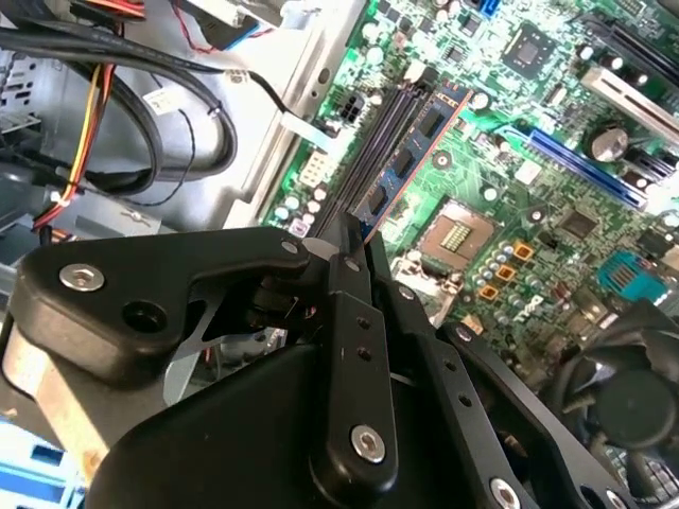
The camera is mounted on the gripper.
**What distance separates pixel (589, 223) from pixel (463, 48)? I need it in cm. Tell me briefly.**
The distance of pixel (589, 223) from pixel (463, 48) is about 14.1 cm.

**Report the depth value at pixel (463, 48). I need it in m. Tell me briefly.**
The range from the camera to pixel (463, 48) is 0.225 m.

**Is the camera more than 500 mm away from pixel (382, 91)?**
No

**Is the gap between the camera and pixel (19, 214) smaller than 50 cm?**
Yes

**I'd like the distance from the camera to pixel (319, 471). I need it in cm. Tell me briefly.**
Relative to the camera, pixel (319, 471) sits at a depth of 6.0 cm.

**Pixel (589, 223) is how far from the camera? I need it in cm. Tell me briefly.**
Measured from the camera, pixel (589, 223) is 27.2 cm away.

